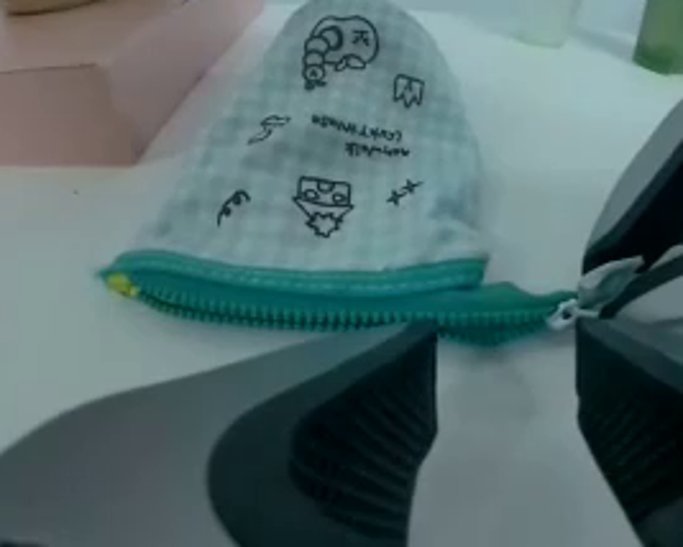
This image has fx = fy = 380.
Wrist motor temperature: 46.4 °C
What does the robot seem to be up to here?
It seems to be working the zipper of a small pouch by its pull tab.
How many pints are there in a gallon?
There are 8 pints in a gallon.
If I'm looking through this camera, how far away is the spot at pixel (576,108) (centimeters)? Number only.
23.2
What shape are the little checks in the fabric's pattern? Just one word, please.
Square
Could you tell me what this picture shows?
A pale checkered pouch with black doodles and a teal zipper lies on a white surface, with dark ridged gripper fingers in front of it and a pink object behind.
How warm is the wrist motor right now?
The wrist motor is at 46.4 °C.
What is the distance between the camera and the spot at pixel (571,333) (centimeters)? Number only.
12.9
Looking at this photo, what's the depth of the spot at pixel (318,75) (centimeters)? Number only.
18.3
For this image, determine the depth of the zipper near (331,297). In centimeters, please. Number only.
13.2
